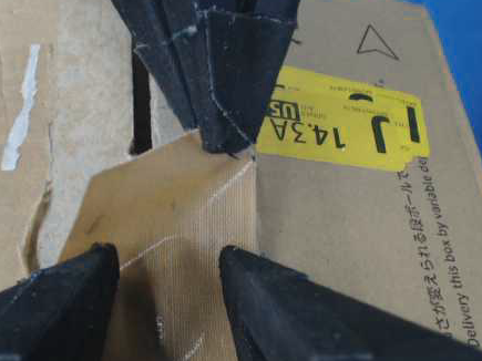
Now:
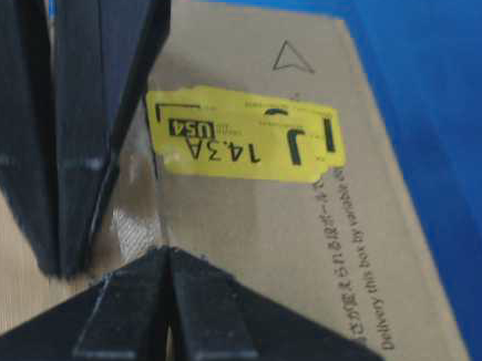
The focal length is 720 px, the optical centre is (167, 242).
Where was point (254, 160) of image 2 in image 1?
[339, 144]
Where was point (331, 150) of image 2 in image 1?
[416, 139]
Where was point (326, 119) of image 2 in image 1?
[410, 107]
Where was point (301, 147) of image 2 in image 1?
[386, 135]
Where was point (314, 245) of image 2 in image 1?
[398, 236]
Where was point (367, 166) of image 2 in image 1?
[451, 158]
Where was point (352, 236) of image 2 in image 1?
[437, 229]
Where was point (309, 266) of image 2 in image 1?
[394, 257]
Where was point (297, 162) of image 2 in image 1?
[382, 149]
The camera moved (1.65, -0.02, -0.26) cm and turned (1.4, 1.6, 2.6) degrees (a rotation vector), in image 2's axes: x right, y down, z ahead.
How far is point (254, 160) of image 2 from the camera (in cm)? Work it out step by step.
In image 1: (339, 144)
Lens distortion: small
Without the rotation = (339, 144) rotated by (-1.4, -1.6, -2.6) degrees = (313, 155)
Shift in x = 313 - 254 = 59 px
Pixels from centre = 313 - 167 = 146 px
Depth = (focal length × move right - pixels from centre × move ahead) / shift = (720 × 1.65 - 146 × (-0.26)) / 59 = (1188 - (-37.96)) / 59 = 1225.96 / 59 = 20.8 cm
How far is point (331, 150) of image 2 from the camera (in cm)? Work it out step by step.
In image 1: (416, 139)
Lens distortion: small
Without the rotation = (416, 139) rotated by (-1.4, -1.6, -2.6) degrees = (388, 147)
Shift in x = 388 - 331 = 57 px
Pixels from centre = 388 - 167 = 221 px
Depth = (focal length × move right - pixels from centre × move ahead) / shift = (720 × 1.65 - 221 × (-0.26)) / 57 = (1188 - (-57.46)) / 57 = 1245.46 / 57 = 21.9 cm
